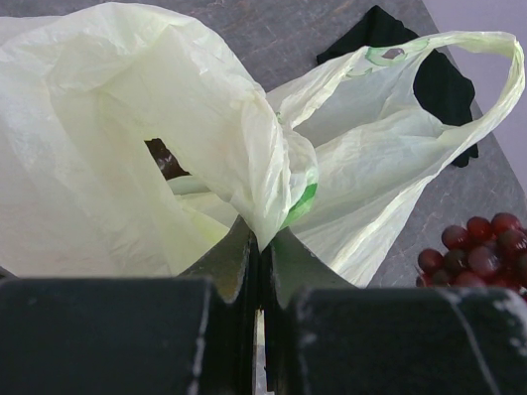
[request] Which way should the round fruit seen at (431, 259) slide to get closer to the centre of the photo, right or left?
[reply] left
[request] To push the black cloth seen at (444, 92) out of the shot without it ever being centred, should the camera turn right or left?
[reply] left
